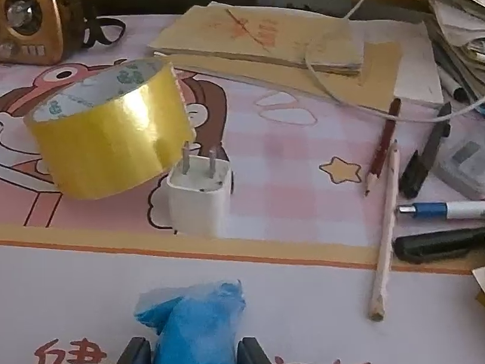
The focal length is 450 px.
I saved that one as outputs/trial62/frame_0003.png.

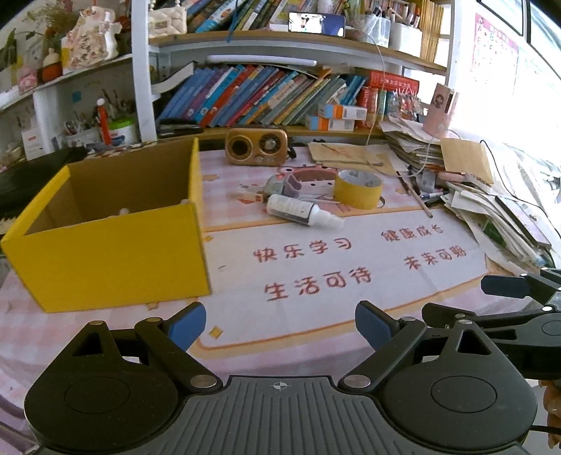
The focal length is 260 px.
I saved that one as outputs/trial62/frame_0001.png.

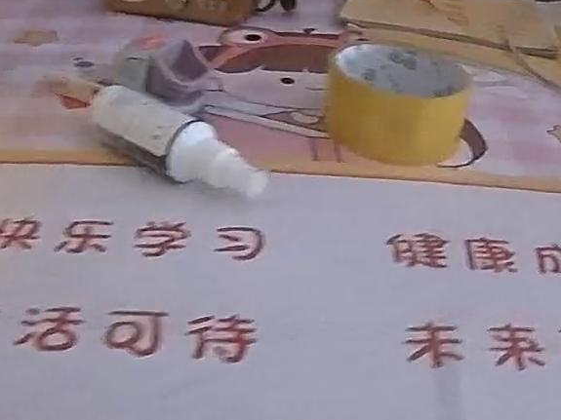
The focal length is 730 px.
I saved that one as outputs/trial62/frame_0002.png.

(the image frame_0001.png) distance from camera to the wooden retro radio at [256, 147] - 21.1 inches
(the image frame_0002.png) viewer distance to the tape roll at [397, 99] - 15.0 inches
